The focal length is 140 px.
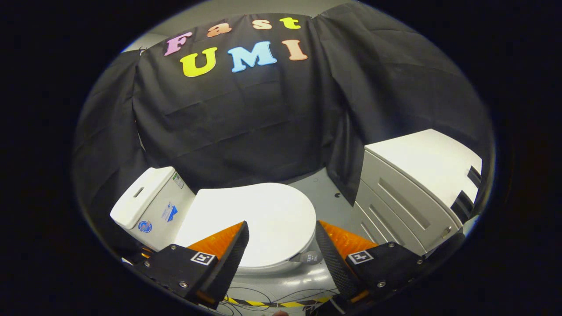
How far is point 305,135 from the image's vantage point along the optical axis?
1198mm

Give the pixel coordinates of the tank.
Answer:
(149, 204)

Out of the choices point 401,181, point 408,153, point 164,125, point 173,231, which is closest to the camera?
point 401,181

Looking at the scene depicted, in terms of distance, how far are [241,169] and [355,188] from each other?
94.2 centimetres

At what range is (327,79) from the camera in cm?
93.4

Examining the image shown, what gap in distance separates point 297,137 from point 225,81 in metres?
0.792

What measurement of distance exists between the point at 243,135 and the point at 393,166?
1.010 meters

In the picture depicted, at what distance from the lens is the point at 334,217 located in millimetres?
810

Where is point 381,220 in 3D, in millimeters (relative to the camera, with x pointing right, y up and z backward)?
(283, -190, -321)

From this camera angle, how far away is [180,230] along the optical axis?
339 millimetres

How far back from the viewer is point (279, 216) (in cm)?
37.5

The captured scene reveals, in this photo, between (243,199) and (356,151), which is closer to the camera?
(243,199)

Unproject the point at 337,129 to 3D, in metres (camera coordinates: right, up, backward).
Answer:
(0.440, 0.330, -1.123)

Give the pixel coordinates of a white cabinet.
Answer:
(417, 184)

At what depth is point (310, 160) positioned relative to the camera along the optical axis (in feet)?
4.351

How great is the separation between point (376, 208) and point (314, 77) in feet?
3.729

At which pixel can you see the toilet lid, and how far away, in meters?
(250,219), 0.377 meters

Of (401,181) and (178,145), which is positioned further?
(178,145)

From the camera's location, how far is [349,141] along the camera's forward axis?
1.011 meters

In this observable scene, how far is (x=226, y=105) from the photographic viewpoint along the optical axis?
930mm
